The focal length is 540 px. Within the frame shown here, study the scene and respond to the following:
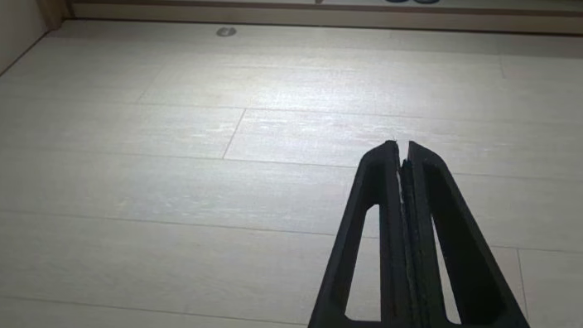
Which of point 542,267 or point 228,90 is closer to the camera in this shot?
point 542,267

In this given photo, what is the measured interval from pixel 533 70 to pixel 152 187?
3.214ft

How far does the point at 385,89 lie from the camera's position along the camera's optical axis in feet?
4.372

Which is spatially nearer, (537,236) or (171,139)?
(537,236)

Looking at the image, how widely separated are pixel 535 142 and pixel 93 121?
102.2 centimetres

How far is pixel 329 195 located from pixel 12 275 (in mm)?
587

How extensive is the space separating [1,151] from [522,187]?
113.8 centimetres

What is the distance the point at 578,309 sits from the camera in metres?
0.805

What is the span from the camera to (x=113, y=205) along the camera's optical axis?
1.108 m

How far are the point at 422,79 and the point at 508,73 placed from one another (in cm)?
22.6

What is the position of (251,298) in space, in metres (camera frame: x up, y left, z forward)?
(-0.224, 0.064, 0.900)

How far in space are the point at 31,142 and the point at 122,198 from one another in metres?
0.327

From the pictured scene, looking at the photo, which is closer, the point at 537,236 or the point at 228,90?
the point at 537,236

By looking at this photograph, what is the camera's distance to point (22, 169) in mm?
1226

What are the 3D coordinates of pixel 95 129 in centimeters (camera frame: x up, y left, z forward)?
(7.9, 44.9, 131.2)

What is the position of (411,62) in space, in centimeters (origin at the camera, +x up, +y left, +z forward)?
(27.2, -32.5, 142.9)

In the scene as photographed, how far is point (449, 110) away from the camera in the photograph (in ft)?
4.080

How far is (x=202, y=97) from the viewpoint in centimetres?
137.7

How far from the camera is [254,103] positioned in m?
1.333

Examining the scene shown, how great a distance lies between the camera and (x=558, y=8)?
1454 millimetres

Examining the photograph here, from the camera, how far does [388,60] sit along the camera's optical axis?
1.445 metres
